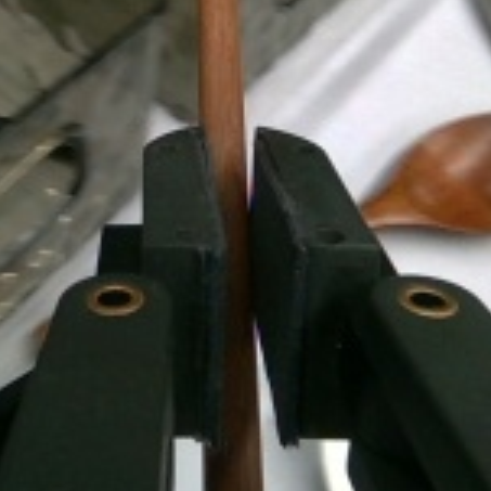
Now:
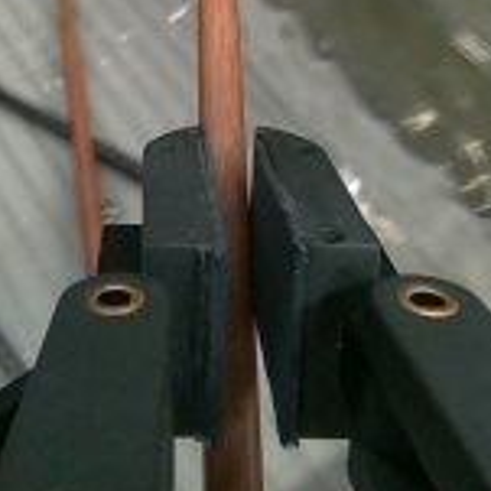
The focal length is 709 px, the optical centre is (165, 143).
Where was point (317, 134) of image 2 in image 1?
out of view
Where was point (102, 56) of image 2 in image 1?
out of view
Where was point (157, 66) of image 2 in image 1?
out of view
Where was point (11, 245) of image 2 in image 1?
out of view
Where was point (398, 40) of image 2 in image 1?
out of view
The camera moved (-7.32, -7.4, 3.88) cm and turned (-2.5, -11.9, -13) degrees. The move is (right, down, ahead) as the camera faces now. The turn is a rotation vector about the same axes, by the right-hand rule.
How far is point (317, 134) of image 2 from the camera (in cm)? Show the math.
Match in image 1: out of view, so can't triangulate
Estimated depth ≈ 23.8 cm
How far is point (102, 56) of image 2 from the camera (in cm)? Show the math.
Match in image 1: out of view, so can't triangulate
Estimated depth ≈ 25.8 cm
